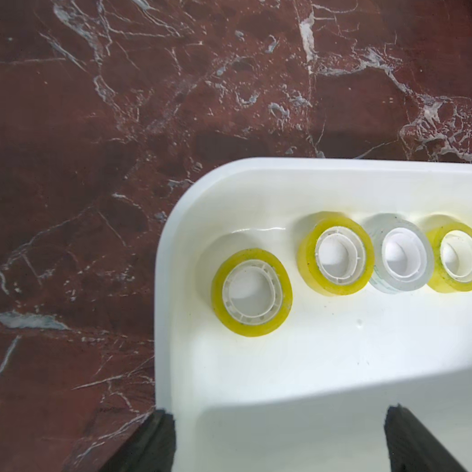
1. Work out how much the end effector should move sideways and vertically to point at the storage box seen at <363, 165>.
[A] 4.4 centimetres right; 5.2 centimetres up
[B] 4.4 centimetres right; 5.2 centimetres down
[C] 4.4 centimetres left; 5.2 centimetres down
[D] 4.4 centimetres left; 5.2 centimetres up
A
